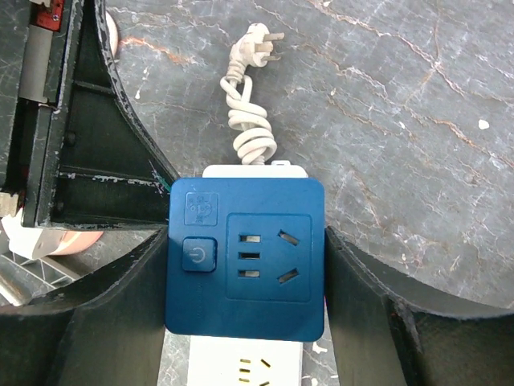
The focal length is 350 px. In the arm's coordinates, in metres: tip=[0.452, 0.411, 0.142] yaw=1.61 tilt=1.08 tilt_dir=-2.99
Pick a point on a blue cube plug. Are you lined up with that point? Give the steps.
Blue cube plug: pixel (246, 256)
Spot straight below the gripper: (248, 233)
Offset right in the picture ~ 0.004 m
Offset up in the picture ~ -0.009 m
Picture right, in the arm's axes = (cos(yaw), sin(yaw)) = (cos(1.61), sin(1.61)) = (-0.039, 0.999)
Picture up, in the arm's axes = (-sin(yaw), cos(yaw)) = (-0.999, -0.039)
Move = offset right * picture right + offset up * picture up = 0.004 * (-0.039, 0.999) + (-0.009) * (-0.999, -0.039) = (0.009, 0.004) m
New position = tip + move = (0.452, 0.411) + (0.009, 0.004) = (0.461, 0.415) m
Length of the move = sqrt(0.009**2 + 0.004**2) = 0.010 m
Lined up (within 0.02 m)? 0.010 < 0.02, so yes
